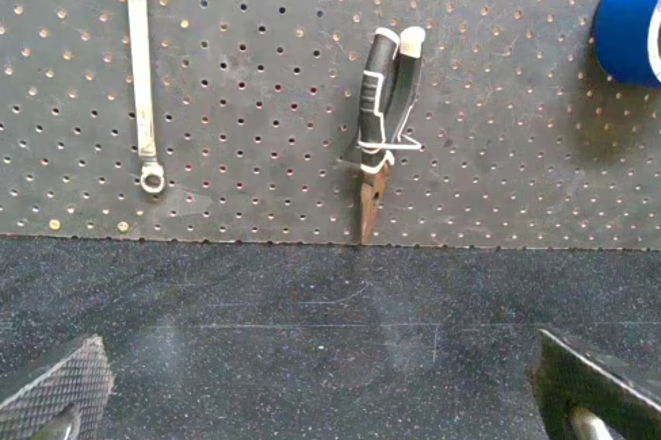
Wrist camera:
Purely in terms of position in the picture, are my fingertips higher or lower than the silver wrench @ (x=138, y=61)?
lower

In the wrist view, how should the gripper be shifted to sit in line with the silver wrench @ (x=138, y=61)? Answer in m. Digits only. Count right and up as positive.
[-0.130, 0.024]

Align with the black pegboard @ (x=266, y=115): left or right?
left

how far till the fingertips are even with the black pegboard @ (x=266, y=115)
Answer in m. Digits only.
0.243

